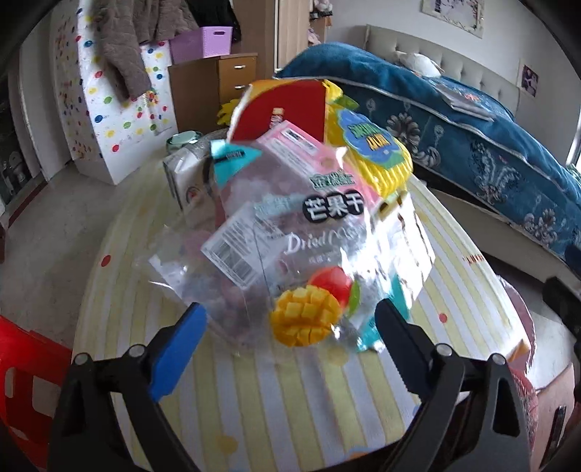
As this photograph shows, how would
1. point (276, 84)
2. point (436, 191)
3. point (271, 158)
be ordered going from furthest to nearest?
point (436, 191), point (276, 84), point (271, 158)

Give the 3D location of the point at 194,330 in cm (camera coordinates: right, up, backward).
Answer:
(-4.4, -4.0, -9.2)

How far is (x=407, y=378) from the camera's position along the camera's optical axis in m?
0.069

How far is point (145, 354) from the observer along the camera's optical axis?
2.42 inches

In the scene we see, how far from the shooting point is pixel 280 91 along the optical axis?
0.548ft

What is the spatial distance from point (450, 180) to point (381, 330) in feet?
1.967

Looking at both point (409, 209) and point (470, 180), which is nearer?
point (409, 209)

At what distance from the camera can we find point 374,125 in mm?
172

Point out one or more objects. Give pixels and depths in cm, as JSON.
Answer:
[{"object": "dried mango bag", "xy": [276, 254], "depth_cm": 12.2}, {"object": "striped table", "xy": [254, 399], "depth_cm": 11.1}]

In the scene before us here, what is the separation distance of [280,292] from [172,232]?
0.238 ft

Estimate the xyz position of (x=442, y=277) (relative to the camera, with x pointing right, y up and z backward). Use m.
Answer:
(0.144, -0.030, -0.175)

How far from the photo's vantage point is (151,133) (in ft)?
3.678

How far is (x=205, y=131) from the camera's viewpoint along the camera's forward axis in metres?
1.270

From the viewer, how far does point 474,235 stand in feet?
1.903

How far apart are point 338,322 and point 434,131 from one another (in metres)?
0.538

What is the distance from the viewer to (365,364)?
12.7 cm

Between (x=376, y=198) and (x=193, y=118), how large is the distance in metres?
1.518

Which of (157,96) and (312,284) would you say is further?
(157,96)
